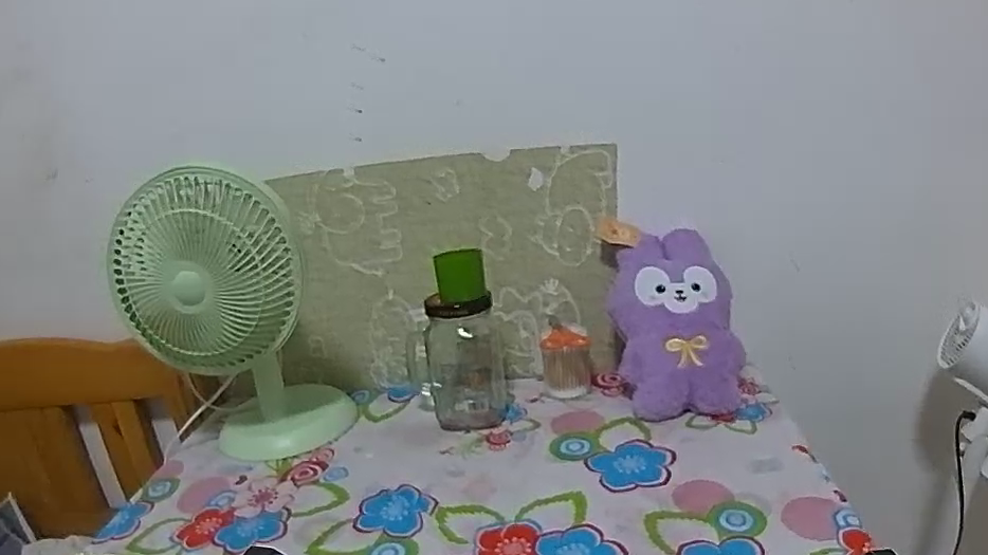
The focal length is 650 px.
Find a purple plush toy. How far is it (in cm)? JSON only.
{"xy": [683, 356], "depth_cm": 68.3}
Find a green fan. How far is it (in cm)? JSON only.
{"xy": [207, 271], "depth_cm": 54.3}
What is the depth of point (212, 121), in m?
0.700
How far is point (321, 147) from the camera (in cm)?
72.7
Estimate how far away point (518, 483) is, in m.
0.595
